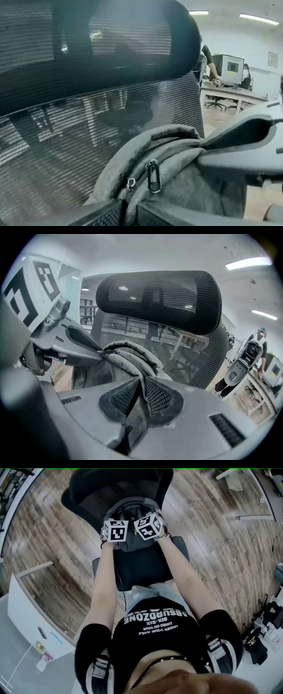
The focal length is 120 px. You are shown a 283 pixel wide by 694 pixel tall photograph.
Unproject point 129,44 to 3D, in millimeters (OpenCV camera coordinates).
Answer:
(-14, -91, 157)

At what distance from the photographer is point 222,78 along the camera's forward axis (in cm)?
172.7

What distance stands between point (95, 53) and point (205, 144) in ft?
0.566

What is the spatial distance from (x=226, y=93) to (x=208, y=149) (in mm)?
1469

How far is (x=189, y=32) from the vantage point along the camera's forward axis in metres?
0.180

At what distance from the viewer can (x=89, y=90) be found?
0.147m

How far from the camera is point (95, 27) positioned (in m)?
0.127

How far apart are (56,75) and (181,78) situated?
23.6cm

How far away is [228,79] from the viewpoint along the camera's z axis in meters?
1.722

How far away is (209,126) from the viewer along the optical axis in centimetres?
238.7

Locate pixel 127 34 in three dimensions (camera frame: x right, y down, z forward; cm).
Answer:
(-1.6, -10.4, 15.2)

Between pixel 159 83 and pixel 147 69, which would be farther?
pixel 159 83

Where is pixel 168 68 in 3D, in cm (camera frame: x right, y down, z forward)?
(4.4, -7.4, 20.0)

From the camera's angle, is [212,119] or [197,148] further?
[212,119]

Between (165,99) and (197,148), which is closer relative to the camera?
(197,148)

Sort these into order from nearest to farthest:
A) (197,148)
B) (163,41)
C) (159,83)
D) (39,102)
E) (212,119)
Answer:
(39,102) < (197,148) < (163,41) < (159,83) < (212,119)

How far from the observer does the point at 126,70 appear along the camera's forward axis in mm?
167

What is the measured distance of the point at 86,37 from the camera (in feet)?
0.406

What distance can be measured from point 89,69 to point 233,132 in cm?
18.3

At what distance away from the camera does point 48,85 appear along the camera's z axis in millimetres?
112

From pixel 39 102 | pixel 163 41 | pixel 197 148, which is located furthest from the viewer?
pixel 163 41

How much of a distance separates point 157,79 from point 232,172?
0.549 ft

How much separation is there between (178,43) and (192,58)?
0.036 meters
